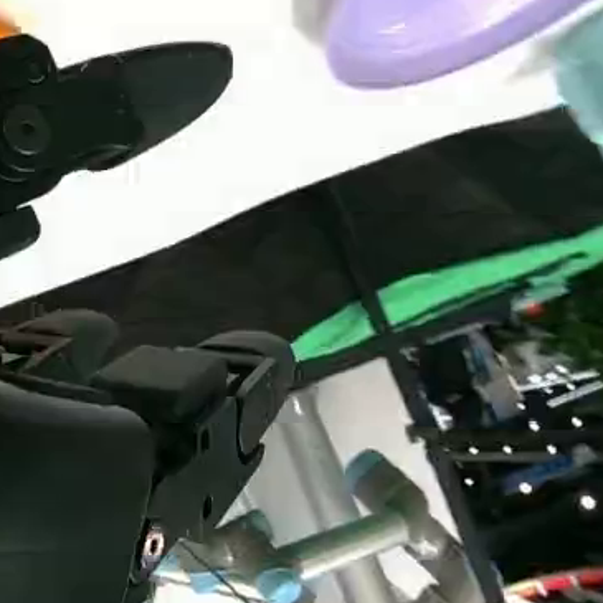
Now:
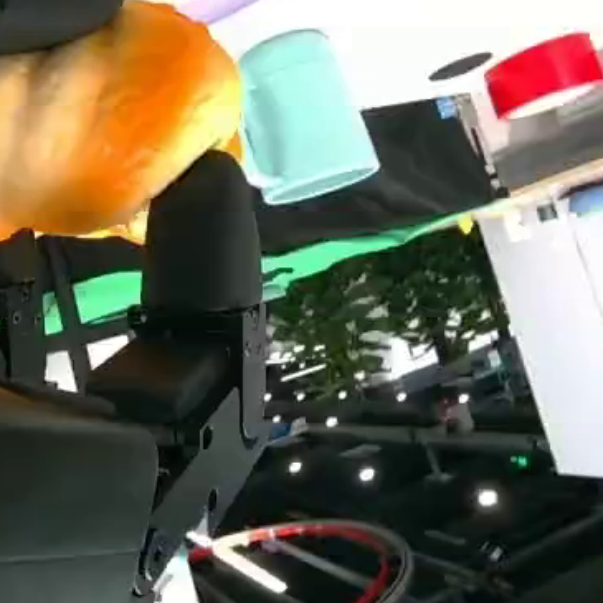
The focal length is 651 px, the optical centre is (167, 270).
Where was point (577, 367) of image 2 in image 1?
out of view
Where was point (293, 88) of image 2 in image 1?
out of view
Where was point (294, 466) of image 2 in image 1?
[586, 502]
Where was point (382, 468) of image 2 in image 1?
out of view
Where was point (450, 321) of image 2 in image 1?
out of view
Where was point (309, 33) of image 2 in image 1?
out of view
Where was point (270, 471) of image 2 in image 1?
[553, 509]
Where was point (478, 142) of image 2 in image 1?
out of view
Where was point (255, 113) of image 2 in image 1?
[583, 85]
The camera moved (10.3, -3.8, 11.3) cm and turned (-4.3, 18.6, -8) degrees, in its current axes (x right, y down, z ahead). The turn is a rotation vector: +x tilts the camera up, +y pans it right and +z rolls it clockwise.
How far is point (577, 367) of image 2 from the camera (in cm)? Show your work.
Match in image 1: out of view, so can't triangulate
Estimated depth ≈ 239.2 cm
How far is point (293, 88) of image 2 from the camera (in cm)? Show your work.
Match in image 1: out of view, so can't triangulate
Estimated depth ≈ 40.3 cm
